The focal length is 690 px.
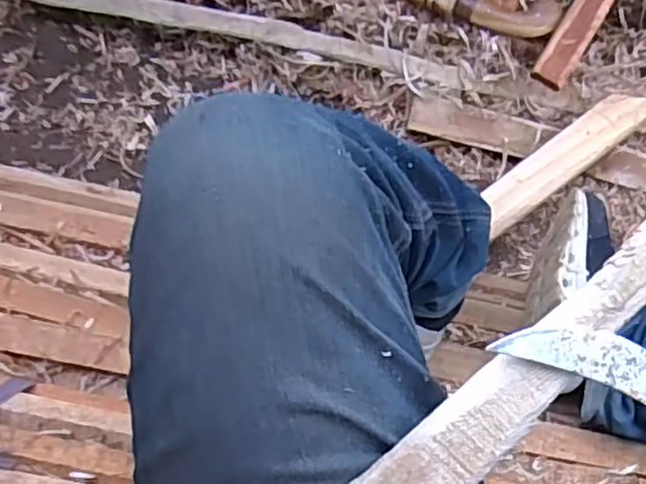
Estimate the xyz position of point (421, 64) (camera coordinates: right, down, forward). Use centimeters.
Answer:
(14.4, -24.4, 99.3)

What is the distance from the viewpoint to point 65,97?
1027mm

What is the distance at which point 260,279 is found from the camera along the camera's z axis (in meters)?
0.292

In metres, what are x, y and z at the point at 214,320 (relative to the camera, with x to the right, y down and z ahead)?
(-0.044, 0.035, 0.298)

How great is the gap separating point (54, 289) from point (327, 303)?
444mm

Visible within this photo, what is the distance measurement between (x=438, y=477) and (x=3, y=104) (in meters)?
0.897

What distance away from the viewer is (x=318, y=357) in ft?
0.993

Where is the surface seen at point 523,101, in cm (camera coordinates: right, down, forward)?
(28.5, -19.5, 96.7)

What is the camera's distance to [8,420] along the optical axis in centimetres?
54.3

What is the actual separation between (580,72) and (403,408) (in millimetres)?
784

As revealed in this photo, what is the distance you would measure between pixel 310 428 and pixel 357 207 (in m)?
0.102

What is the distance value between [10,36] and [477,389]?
0.964 metres

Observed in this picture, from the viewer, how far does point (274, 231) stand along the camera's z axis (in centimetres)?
29.2

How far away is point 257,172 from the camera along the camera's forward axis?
294 millimetres

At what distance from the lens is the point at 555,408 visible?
636 millimetres

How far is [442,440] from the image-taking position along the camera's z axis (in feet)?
0.996

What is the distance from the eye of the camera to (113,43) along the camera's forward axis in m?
1.073
